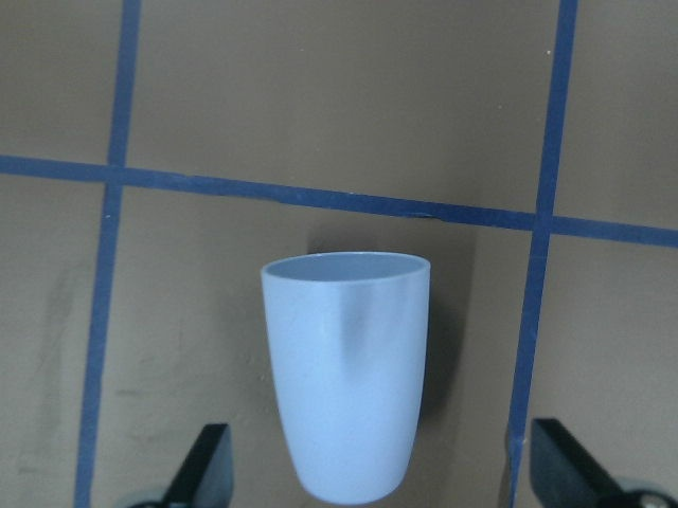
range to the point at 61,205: 27 cm.
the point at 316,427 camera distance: 21 cm.
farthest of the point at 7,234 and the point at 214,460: The point at 7,234.
